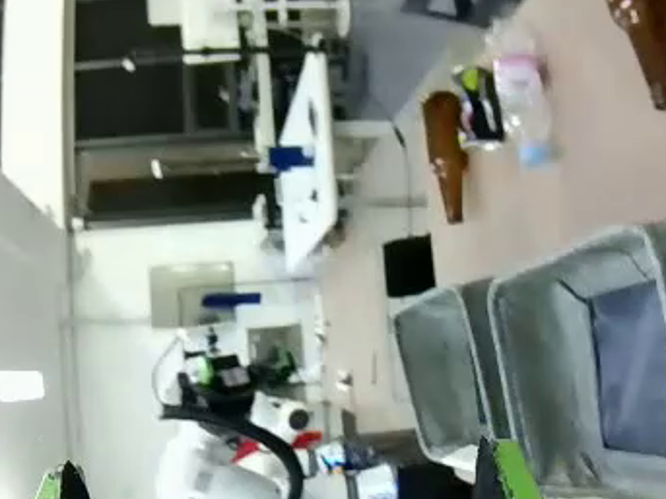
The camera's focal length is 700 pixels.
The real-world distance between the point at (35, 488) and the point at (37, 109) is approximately 9.0 feet.
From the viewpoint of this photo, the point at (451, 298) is 2.7 feet away.
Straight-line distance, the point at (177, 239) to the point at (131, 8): 6.4 feet.
